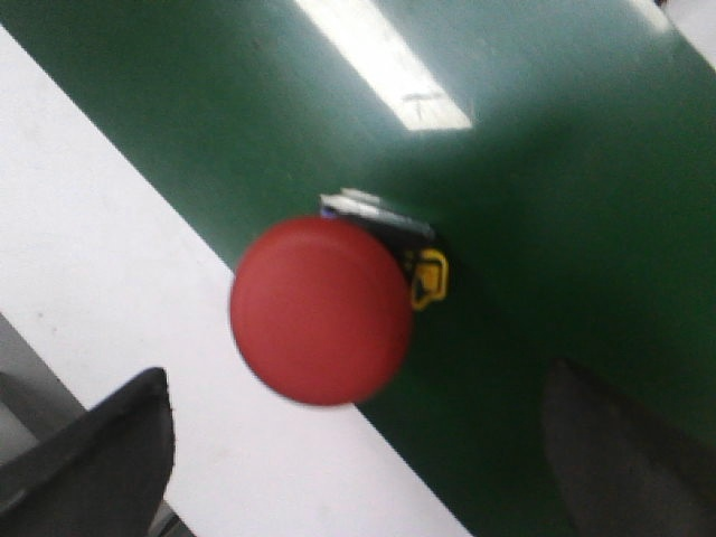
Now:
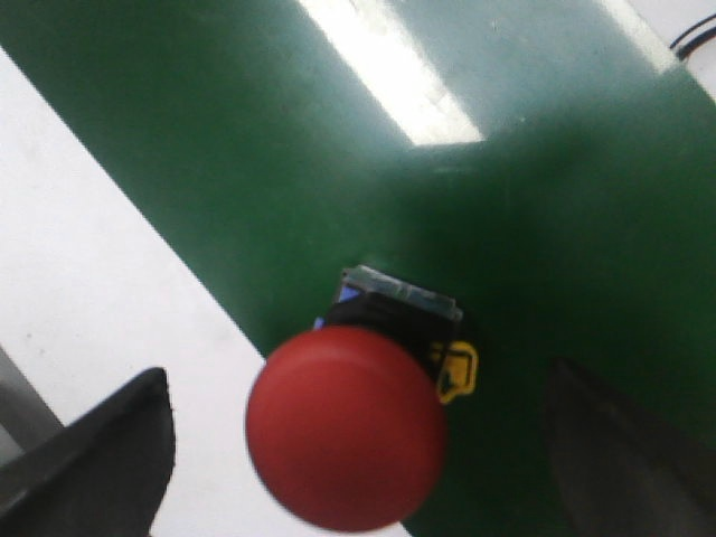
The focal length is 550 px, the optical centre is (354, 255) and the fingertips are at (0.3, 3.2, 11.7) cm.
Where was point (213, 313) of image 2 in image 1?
[218, 284]
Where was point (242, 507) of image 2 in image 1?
[254, 470]
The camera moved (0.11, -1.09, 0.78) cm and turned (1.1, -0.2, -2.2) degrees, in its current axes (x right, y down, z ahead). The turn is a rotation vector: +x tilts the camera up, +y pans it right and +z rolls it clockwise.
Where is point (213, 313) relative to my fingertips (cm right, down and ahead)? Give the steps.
Match in image 1: (218, 284)
Lens distortion: small
Corrected for the turn = (218, 284) rotated by (-1.1, 0.2, 2.2) degrees = (219, 289)
Parallax in y = 289 - 313 = -24 px
Pixels from centre = 289 - 255 = 34 px
Depth = (focal length × move down - pixels from centre × move ahead) / parallax = (550 × (-1.09) - 34 × 0.78) / (-24) = (-599.5 - 26.52) / (-24) = -626.02 / (-24) = 26.1 cm
Right of the camera = (x - centre x) × depth / focal length = (213 - 354) × 26.1 / 550 = -6.7 cm
Down from the camera = (y - centre y) × depth / focal length = (313 - 255) × 26.1 / 550 = 2.8 cm
From the fingertips = (right, down, depth) - fingertips = (-6.7, 2.8, 26.1) - (0.3, 3.2, 11.7) = (-7.0, -0.4, 14.4) cm
Would closing now pinch that exact spot? no
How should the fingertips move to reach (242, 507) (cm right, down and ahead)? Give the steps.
Match in image 1: (254, 470)
Lens distortion: small
Corrected for the turn = (254, 470) rotated by (-1.1, 0.2, 2.2) degrees = (247, 478)
Parallax in y = 478 - 507 = -29 px
Pixels from centre = 478 - 255 = 223 px
Depth = (focal length × move down - pixels from centre × move ahead) / parallax = (550 × (-1.09) - 223 × 0.78) / (-29) = (-599.5 - 173.94) / (-29) = -773.44 / (-29) = 26.7 cm
Right of the camera = (x - centre x) × depth / focal length = (242 - 354) × 26.7 / 550 = -5.4 cm
Down from the camera = (y - centre y) × depth / focal length = (507 - 255) × 26.7 / 550 = 12.2 cm
From the fingertips = (right, down, depth) - fingertips = (-5.4, 12.2, 26.7) - (0.3, 3.2, 11.7) = (-5.7, 9.0, 15.0) cm
Would closing now pinch that exact spot? no
